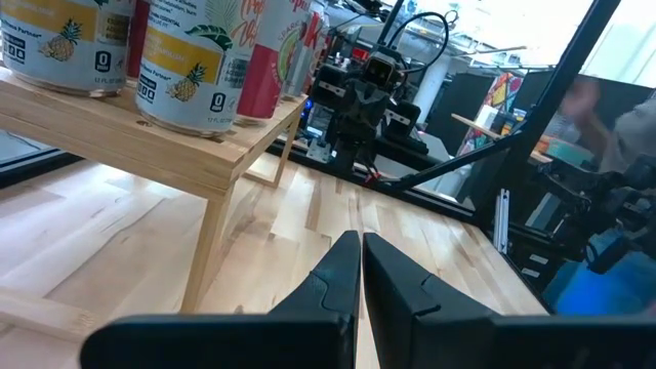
If I'm looking through this camera, how far away is the surface at (110, 25)? Roughly is fine. Answer in a sentence.
The surface at (110, 25) is at a depth of 17cm.

For the surface at (608, 56) and the surface at (81, 301), whose distance to the camera is larger? Answer in a sentence.
Of the surface at (608, 56) and the surface at (81, 301), the more remote from the camera is the surface at (608, 56).

Determine whether the surface at (434, 211) or the surface at (128, 245) is closer to the camera. Answer in a sentence.
For the surface at (434, 211) versus the surface at (128, 245), closer to the camera is the surface at (128, 245).

